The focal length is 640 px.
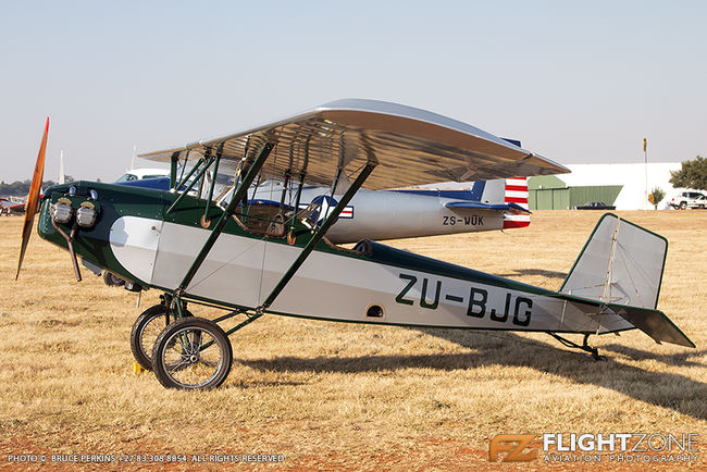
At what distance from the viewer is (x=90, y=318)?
9258 millimetres

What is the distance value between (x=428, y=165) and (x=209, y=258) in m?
2.25

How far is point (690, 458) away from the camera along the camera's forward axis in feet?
14.2

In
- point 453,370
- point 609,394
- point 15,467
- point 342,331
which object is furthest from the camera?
point 342,331

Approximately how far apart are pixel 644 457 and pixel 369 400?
7.36 ft

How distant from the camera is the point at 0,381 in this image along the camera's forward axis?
5934mm

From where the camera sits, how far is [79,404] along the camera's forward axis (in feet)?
17.6

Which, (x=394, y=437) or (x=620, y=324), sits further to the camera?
(x=620, y=324)

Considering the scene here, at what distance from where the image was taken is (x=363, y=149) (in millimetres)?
5348

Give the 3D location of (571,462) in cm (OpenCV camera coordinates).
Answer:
(147, 153, 430)

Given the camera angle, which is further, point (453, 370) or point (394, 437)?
point (453, 370)

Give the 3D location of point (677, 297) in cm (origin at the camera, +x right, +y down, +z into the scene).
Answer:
(587, 111, 1154)

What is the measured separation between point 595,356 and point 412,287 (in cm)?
225

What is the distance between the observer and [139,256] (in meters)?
5.99

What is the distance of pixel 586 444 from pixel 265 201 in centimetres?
408

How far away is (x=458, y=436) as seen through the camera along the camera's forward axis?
4750mm

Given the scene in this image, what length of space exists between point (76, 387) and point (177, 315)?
112 centimetres

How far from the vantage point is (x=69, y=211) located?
5.77 m

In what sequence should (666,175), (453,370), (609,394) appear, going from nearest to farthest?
(609,394)
(453,370)
(666,175)

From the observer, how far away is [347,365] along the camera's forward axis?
22.9 feet

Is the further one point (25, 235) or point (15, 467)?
point (25, 235)

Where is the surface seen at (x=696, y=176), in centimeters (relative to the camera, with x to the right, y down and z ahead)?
(3642, -629, 6750)

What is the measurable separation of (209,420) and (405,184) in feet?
11.4
